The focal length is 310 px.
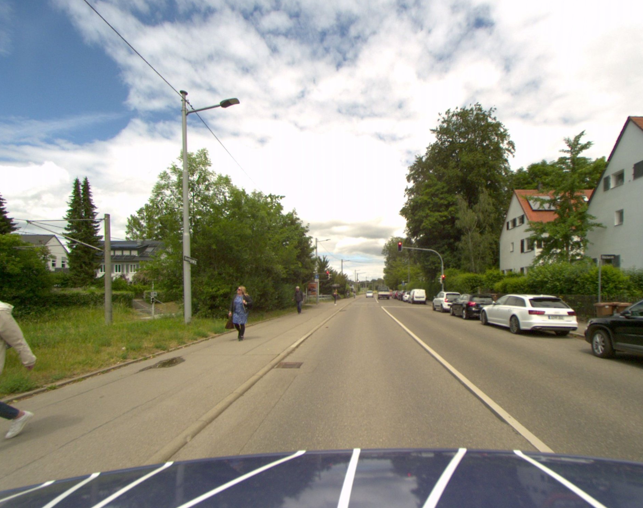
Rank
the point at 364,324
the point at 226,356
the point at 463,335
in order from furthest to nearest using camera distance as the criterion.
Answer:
the point at 364,324 > the point at 463,335 > the point at 226,356

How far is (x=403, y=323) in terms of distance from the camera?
14.8 m

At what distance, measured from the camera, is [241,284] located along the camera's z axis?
15585 millimetres

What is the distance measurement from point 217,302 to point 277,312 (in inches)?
305

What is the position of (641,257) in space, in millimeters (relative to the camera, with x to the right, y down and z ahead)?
(18677, 89, 16230)

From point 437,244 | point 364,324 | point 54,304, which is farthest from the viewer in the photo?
point 437,244

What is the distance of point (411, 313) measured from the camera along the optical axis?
68.1 feet

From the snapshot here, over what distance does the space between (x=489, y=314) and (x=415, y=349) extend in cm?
663

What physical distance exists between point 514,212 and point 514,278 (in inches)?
449

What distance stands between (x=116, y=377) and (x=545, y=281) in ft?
59.8

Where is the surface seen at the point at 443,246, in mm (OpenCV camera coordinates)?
(15844, -969, 38965)

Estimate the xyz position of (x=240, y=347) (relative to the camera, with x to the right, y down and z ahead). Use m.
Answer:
(-2.31, 2.74, 9.21)

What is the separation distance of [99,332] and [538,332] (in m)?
13.8

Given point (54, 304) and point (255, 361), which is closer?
point (255, 361)

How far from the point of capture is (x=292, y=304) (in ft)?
81.3

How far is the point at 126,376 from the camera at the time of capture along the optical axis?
641 cm

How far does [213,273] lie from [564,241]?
21438mm

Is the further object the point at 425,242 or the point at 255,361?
the point at 425,242

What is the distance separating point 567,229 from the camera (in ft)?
63.2

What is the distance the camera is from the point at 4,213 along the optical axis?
47.8 m

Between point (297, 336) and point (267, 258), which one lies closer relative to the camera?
point (297, 336)

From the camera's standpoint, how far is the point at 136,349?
779cm

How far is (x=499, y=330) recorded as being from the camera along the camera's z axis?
12.3 m
